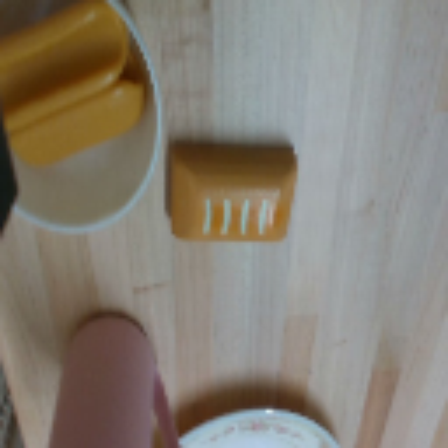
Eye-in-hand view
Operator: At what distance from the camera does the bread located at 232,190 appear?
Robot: about 31.0 cm
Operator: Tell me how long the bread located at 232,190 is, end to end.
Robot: about 8.9 cm
